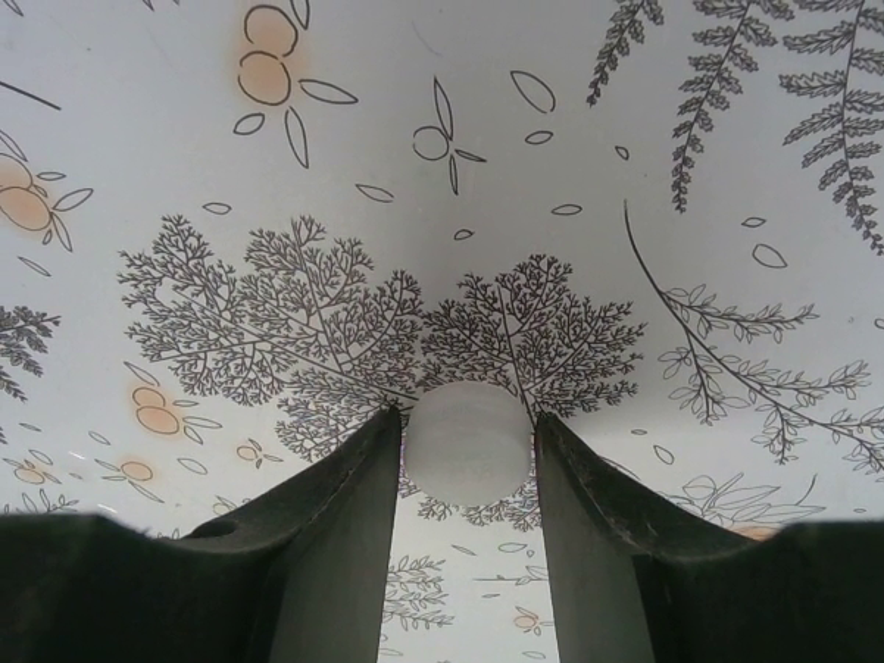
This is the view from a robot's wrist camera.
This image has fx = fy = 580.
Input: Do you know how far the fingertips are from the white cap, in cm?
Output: The white cap sits 1.3 centimeters from the gripper's fingertips.
